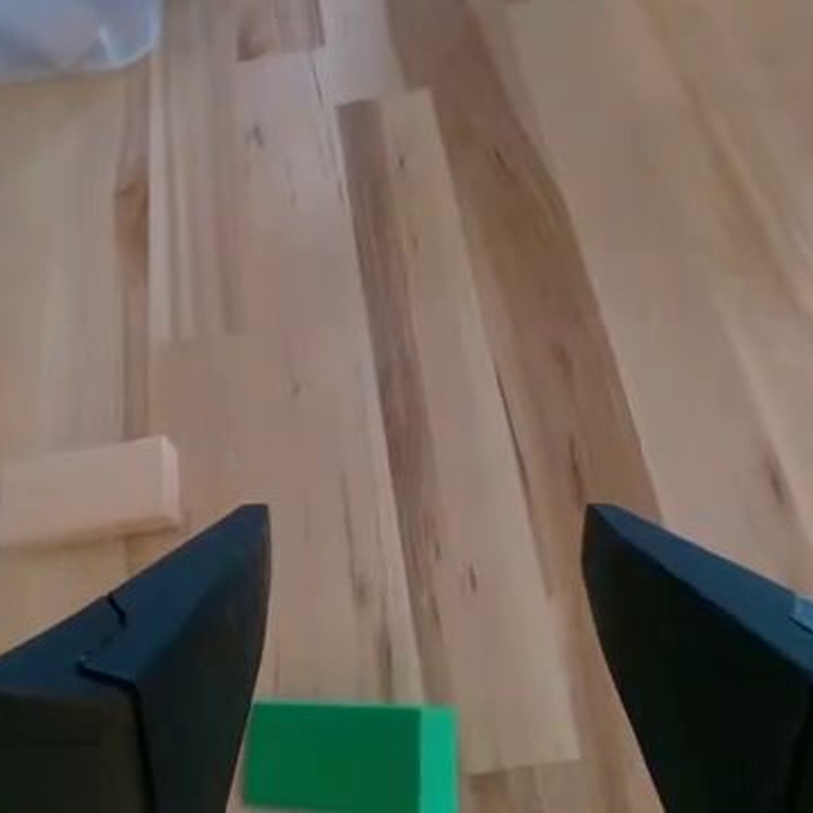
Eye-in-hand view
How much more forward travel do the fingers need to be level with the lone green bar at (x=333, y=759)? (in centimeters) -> 6.7 centimeters
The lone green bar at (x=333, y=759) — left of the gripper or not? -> yes
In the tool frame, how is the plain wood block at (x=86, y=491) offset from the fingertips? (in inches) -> left 4.3 inches, down 2.4 inches, forward 5.2 inches
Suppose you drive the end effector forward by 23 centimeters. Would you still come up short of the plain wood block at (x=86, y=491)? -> no
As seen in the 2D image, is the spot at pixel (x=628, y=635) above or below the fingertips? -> below
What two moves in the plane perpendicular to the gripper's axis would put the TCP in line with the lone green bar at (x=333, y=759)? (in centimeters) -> left 2.1 centimeters, down 11.5 centimeters
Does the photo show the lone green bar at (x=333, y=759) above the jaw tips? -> no
